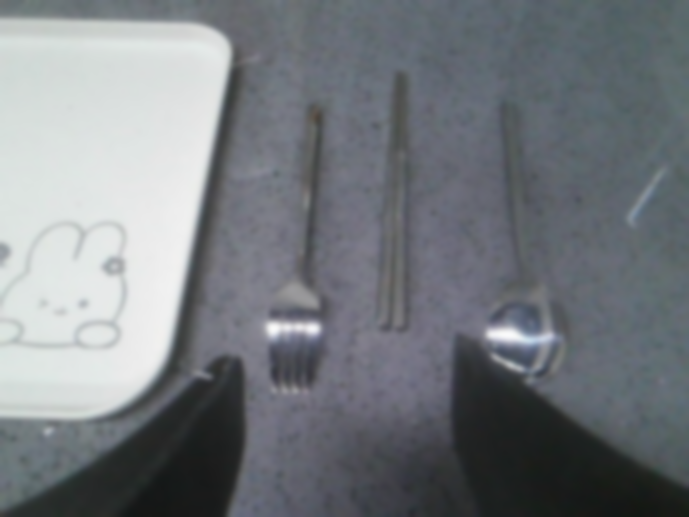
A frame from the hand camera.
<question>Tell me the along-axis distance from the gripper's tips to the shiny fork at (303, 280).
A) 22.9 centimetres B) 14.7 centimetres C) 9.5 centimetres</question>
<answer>B)</answer>
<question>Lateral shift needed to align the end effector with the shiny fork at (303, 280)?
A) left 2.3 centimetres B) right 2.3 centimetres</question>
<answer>A)</answer>
